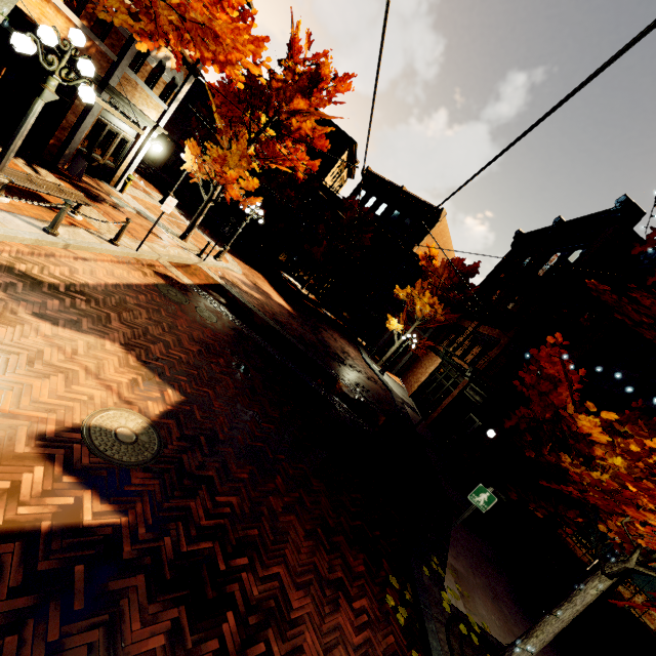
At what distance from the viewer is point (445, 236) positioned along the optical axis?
3441 centimetres

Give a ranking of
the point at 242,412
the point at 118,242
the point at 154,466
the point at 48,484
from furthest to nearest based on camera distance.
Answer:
the point at 118,242 → the point at 242,412 → the point at 154,466 → the point at 48,484

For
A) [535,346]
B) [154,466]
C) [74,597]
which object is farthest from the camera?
[535,346]

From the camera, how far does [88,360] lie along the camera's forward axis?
5113 millimetres

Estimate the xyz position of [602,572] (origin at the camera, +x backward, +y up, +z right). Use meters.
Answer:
(-4.78, -3.56, 4.00)

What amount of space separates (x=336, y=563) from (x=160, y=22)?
9.50 metres

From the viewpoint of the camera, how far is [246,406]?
23.7 feet

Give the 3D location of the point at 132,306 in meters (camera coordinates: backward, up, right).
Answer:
(-7.41, 0.47, -4.41)

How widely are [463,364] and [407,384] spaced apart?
611 centimetres

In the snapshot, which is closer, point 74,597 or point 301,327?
point 74,597

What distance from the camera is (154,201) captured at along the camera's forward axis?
60.4 ft

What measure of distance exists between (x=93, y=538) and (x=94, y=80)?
1411cm

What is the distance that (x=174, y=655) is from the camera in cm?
290

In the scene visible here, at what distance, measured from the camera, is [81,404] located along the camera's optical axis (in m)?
4.37

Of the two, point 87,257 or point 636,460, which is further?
point 87,257

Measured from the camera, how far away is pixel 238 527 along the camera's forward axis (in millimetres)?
4461

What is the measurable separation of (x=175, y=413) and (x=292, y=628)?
341cm

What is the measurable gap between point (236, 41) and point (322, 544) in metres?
8.91

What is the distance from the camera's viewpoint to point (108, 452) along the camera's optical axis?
4.04 meters

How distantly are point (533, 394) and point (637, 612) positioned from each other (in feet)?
19.5

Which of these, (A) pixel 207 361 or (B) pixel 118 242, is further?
(B) pixel 118 242

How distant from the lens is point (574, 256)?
1841 centimetres

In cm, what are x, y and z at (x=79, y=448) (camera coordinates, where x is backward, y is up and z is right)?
(-385, -141, -291)
